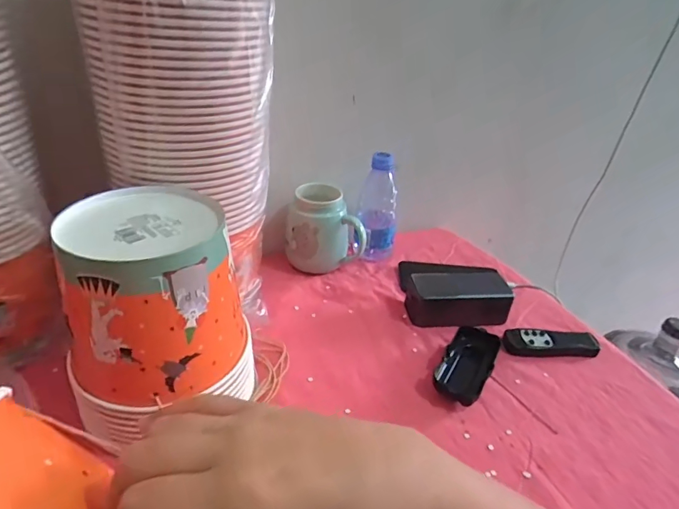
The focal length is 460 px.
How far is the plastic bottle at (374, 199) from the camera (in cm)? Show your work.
Edges: (377, 151), (375, 261)
Real size ≈ 16.5 cm
Apparent size = √((377 − 375)² + (261 − 151)²) = 110 px
Distance from the camera = focal length × real size ÷ apparent size = 460 × 16.5 ÷ 110 = 69.0 cm
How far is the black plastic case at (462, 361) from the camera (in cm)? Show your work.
Edges: (484, 329), (449, 399)
Real size ≈ 8.8 cm
Apparent size = √((484 − 449)² + (399 − 329)²) = 78 px
Distance from the camera = focal length × real size ÷ apparent size = 460 × 8.8 ÷ 78 = 51.9 cm
